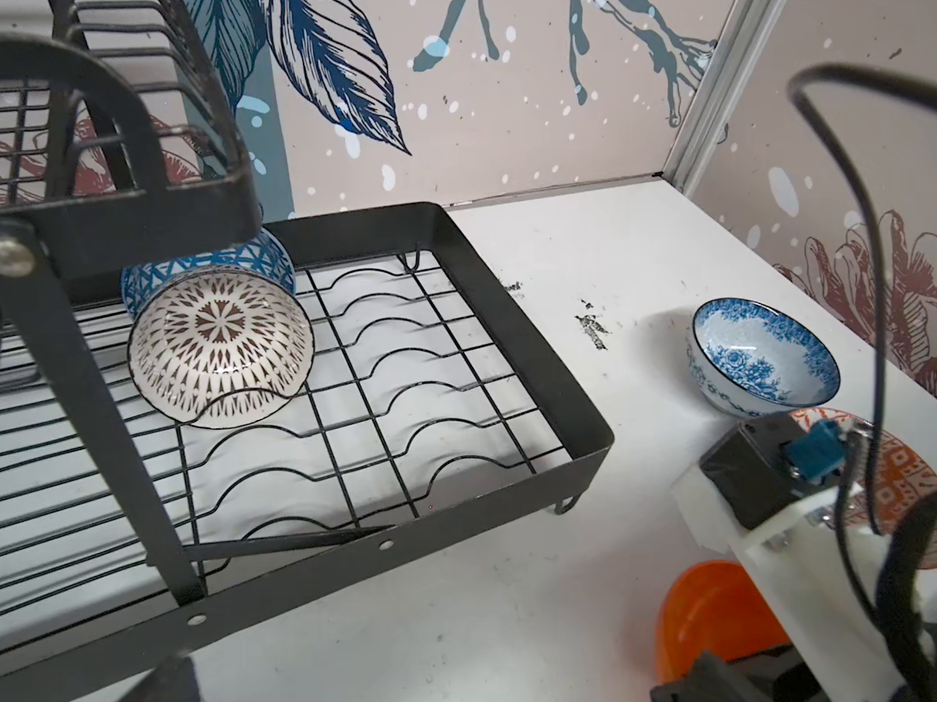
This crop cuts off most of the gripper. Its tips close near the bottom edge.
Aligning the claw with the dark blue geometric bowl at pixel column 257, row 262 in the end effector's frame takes 121 mm to the left and 4 mm up.
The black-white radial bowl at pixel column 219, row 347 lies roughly 331 mm from the fingertips.
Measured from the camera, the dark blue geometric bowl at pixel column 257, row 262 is 352 mm away.
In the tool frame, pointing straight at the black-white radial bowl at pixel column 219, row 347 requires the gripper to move down.
